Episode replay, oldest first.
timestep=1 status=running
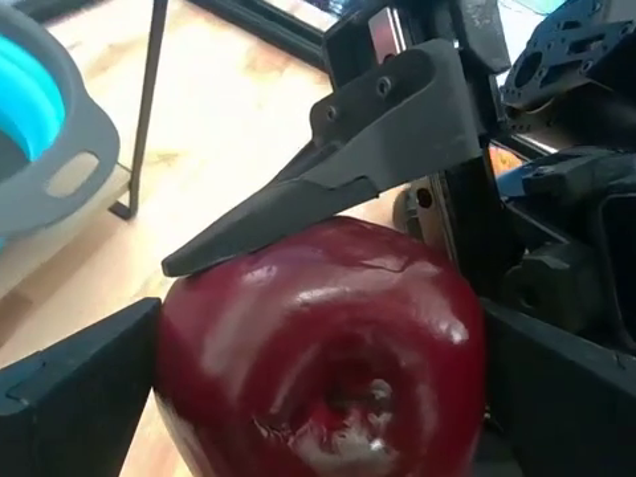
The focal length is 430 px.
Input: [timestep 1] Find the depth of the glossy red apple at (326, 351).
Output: It's 0.083m away.
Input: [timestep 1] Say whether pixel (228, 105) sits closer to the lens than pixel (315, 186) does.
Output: No.
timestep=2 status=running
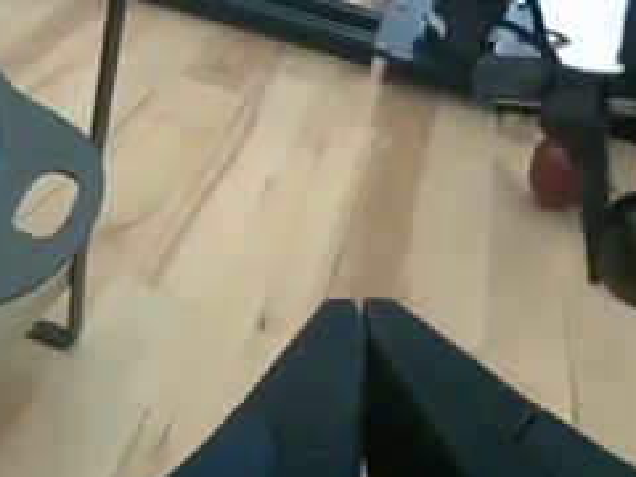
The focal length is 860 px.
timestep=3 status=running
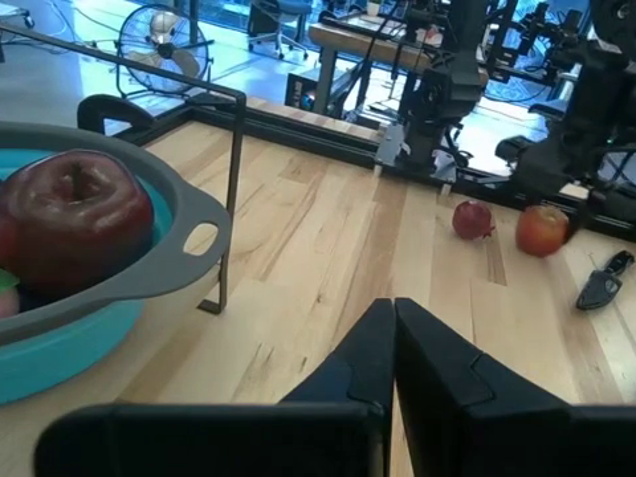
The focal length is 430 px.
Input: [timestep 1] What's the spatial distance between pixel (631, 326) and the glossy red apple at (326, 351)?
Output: Roughly 0.087m in a straight line.
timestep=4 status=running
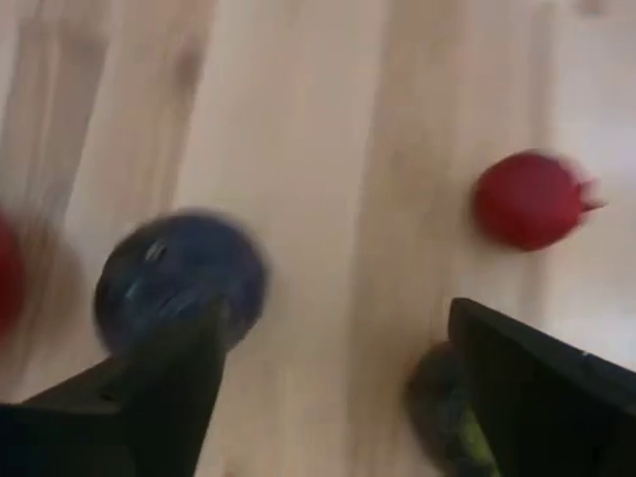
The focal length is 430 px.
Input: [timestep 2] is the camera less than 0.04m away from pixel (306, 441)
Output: No.
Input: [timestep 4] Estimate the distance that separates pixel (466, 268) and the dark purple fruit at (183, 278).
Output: Just about 0.147m.
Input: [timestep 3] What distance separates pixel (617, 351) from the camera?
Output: Close to 0.394m.
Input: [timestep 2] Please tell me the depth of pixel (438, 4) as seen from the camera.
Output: It's about 0.643m away.
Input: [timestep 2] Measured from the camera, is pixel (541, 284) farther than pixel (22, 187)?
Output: Yes.
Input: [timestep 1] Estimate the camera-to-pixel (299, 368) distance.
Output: Estimated at 0.081m.
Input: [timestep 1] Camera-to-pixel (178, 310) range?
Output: 0.092m, roughly.
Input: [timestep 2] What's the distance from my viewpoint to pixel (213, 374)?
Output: It's roughly 0.365m from the lens.
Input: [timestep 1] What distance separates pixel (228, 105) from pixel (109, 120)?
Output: About 0.255m.
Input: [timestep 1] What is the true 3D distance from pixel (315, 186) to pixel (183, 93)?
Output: Looks like 0.377m.
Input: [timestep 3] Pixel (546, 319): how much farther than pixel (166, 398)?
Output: Just about 0.128m.
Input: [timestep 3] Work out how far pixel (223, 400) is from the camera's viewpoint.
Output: It's about 0.297m away.
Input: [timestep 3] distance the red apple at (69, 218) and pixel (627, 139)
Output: It's about 0.484m.
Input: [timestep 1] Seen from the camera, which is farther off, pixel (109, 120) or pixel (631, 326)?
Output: Pixel (109, 120), I'd say.
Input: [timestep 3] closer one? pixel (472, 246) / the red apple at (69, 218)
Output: The red apple at (69, 218), by the look of it.
